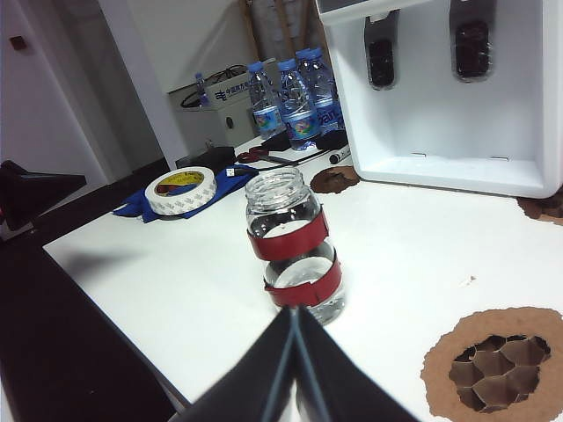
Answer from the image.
For this photo, is point (185, 249) or point (266, 234) closer to the camera?
Answer:
Point (266, 234) is in front.
For this photo, is point (501, 185) or point (206, 29) closer to the camera?
Answer:
Point (501, 185) is in front.
For this photo, is point (193, 81) or point (361, 47) closer to the camera?
Answer:
Point (361, 47) is in front.
please estimate depth for point (20, 88)
Answer:
The depth is 353.8 cm.
Can you measure point (185, 249) to point (266, 234)?
Answer:
My estimate is 27.8 cm.
In the actual world, point (501, 185) is how far from point (193, 81)?
Answer:
Around 260.8 cm.
